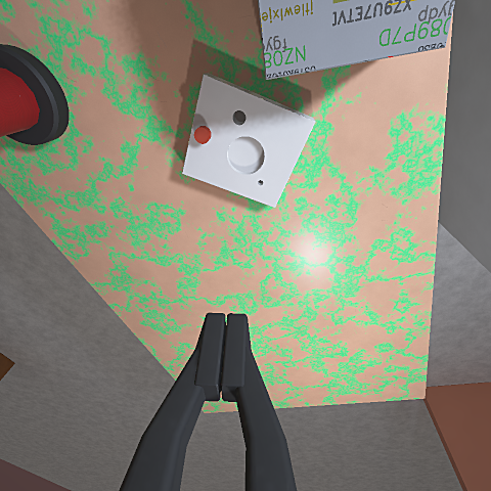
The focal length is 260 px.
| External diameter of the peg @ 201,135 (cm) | 1.6 |
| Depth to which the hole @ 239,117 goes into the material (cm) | 1.9 |
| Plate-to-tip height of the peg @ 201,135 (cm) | 0.9 |
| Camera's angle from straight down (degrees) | 35 |
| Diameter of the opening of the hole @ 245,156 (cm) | 4.0 |
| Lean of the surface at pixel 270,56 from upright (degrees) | 89 |
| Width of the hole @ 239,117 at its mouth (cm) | 1.3 |
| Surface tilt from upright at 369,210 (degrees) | 90 |
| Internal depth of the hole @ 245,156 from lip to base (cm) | 0.7 |
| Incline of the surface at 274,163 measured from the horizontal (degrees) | 0 |
